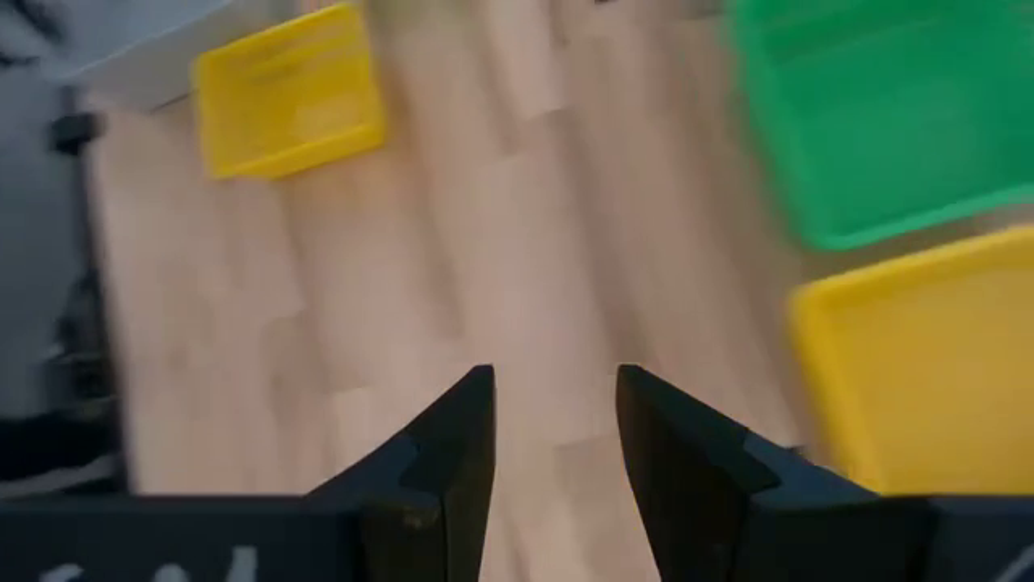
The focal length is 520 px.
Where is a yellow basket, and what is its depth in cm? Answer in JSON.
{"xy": [288, 97], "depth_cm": 48.9}
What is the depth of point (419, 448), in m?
0.068
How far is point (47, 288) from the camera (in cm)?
51.2
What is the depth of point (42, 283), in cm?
51.4
